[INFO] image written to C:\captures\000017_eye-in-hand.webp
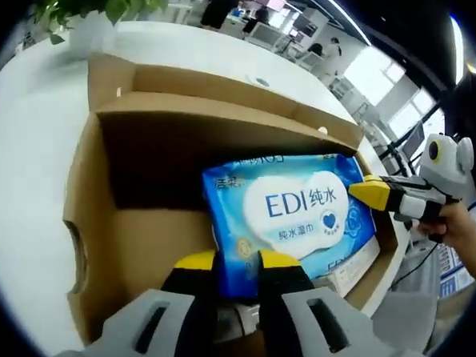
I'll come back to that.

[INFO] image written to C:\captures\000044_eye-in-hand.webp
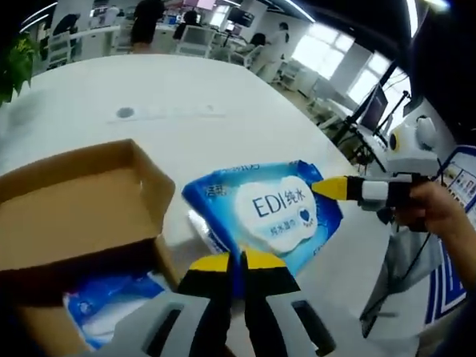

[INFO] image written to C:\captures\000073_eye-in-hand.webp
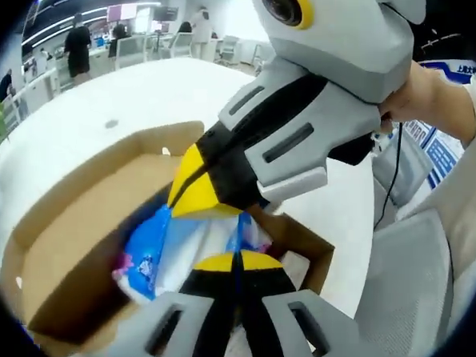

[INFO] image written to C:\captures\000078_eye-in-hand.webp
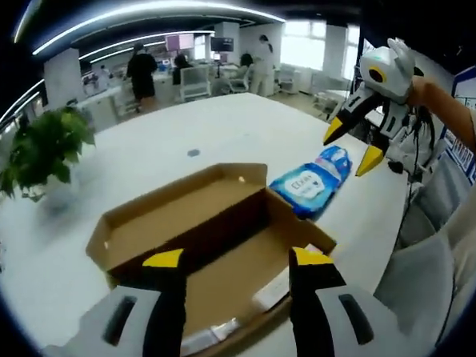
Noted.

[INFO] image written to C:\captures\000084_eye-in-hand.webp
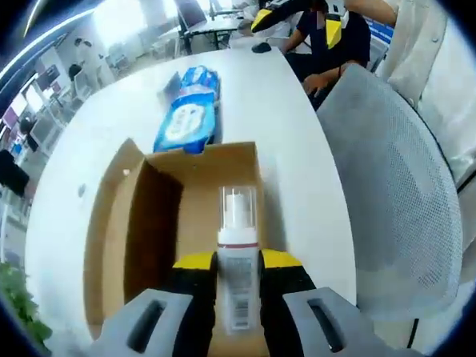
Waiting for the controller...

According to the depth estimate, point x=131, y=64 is 303.4 centimetres from the camera.
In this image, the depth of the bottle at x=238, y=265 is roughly 10.0 centimetres.
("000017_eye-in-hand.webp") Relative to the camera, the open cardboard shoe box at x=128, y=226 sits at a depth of 11.8 centimetres.
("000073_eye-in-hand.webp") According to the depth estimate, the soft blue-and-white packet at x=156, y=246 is 10.4 centimetres from the camera.
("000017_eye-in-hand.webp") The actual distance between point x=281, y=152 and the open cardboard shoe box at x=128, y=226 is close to 15.1 centimetres.
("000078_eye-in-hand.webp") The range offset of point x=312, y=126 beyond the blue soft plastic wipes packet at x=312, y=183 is 34.4 centimetres.
